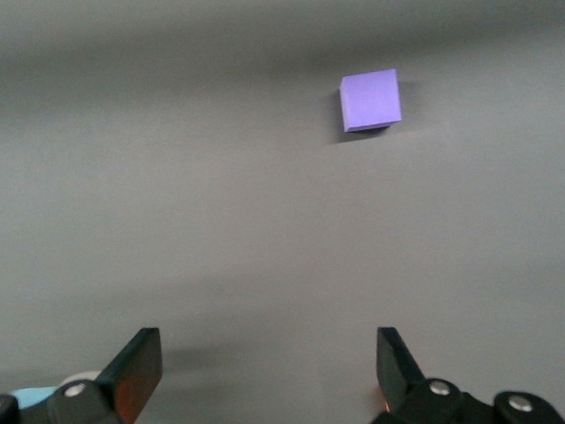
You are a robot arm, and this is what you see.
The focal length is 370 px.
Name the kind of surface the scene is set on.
A plain grey surface
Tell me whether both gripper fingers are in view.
Yes, both are visible.
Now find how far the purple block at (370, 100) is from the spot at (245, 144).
17.4 centimeters
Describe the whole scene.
A small purple block sits on a plain grey surface toward the upper right. Two black gripper fingers reach in from the bottom corners, and part of something light blue shows behind the left one.
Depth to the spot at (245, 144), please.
50.3 centimeters
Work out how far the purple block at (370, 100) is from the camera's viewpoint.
43.0 centimeters
